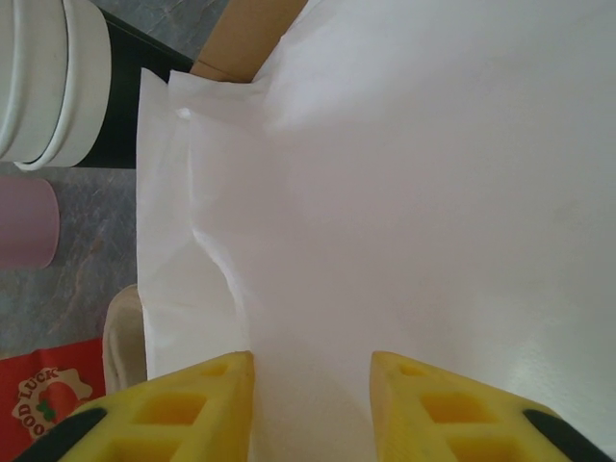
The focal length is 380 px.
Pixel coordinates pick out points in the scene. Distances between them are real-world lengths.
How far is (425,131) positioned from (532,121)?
36 millimetres

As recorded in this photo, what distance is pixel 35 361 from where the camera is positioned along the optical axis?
304mm

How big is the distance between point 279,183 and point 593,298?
0.405 feet

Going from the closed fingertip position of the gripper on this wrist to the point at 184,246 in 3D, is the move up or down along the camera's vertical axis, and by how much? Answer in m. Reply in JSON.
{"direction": "up", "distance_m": 0.028}

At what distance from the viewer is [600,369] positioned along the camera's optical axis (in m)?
0.101

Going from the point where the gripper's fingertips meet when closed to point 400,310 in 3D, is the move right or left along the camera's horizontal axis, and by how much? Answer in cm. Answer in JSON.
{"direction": "right", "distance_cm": 3.3}

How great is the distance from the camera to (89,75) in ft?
0.511

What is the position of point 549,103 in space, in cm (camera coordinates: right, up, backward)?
(7.9, 4.1, -12.4)

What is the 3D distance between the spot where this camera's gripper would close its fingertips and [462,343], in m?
0.060

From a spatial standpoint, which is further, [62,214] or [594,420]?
[62,214]

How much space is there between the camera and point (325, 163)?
0.554 feet

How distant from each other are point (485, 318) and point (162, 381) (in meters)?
0.100

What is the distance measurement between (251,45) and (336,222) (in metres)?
0.105

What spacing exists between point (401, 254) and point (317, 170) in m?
0.055

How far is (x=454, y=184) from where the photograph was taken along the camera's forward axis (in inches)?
5.39

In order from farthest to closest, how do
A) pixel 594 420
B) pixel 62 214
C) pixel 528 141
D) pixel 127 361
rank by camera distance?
pixel 62 214, pixel 127 361, pixel 528 141, pixel 594 420

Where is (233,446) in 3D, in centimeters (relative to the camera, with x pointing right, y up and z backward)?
(-1.5, -4.1, -7.0)

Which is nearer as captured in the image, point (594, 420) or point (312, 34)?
point (594, 420)

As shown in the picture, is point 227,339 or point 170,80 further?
point 170,80

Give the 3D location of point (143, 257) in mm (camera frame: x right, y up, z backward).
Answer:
(-62, -11, -137)

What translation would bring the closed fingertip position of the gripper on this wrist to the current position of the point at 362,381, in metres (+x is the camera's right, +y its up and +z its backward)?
(0.018, -0.020, -0.042)

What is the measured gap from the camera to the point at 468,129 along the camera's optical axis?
5.43 inches

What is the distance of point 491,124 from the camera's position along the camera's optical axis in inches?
5.26

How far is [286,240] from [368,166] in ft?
0.151

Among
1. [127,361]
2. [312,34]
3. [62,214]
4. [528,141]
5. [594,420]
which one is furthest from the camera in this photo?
[62,214]

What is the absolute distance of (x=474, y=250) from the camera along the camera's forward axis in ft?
0.423

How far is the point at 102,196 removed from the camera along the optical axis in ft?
1.174
